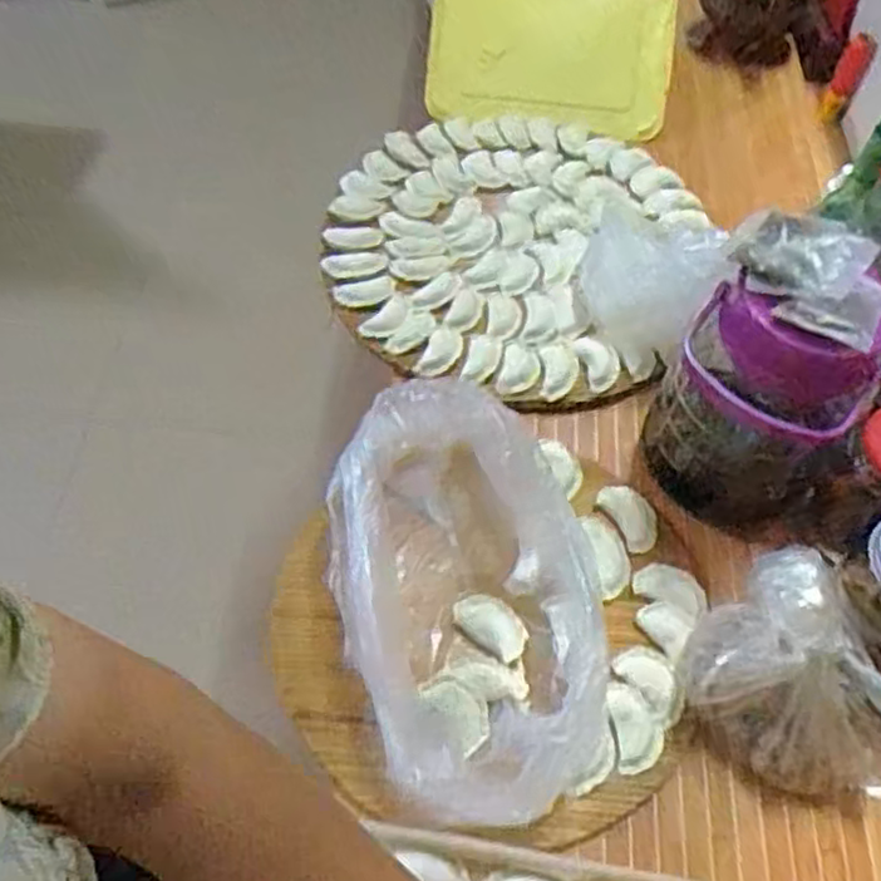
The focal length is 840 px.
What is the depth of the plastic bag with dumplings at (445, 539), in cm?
65.5
